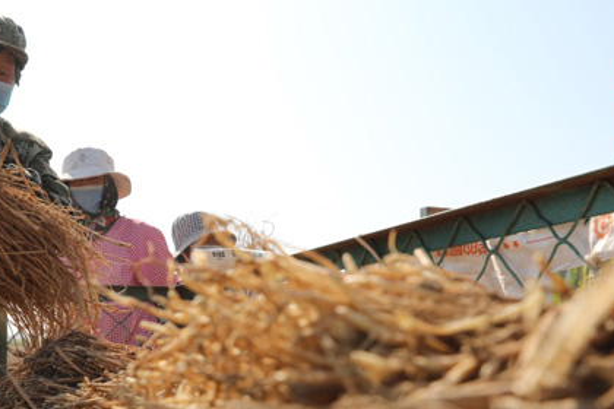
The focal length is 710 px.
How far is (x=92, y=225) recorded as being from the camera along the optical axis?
5040mm

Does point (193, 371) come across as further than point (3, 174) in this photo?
No

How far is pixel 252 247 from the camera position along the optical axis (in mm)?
1139

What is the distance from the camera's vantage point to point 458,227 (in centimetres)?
216

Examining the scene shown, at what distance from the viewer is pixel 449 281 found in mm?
870

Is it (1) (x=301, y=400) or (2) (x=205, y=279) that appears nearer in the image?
(1) (x=301, y=400)

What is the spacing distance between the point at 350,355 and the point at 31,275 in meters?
2.70

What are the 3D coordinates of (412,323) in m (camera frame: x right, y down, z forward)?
(0.10, 0.12, 0.69)

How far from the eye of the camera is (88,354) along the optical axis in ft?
8.41

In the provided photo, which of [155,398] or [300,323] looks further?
[155,398]

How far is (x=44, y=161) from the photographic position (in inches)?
150

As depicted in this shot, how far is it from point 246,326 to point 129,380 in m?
0.45

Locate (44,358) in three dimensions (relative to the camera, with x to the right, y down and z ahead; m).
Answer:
(-1.00, 0.59, 2.66)

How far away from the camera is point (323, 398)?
0.66 meters

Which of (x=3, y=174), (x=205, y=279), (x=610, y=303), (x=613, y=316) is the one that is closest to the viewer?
(x=610, y=303)

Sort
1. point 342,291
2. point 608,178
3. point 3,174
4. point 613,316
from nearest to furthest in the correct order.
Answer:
point 613,316 → point 342,291 → point 608,178 → point 3,174

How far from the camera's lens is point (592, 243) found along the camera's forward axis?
85.1 inches

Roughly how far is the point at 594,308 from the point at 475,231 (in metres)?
1.59

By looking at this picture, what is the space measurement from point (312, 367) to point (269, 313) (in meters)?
0.12

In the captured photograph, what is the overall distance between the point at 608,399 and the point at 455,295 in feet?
0.93

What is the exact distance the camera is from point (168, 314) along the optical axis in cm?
101

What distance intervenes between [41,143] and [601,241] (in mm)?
2899

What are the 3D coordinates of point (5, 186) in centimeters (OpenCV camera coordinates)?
(-127, -7, 302)
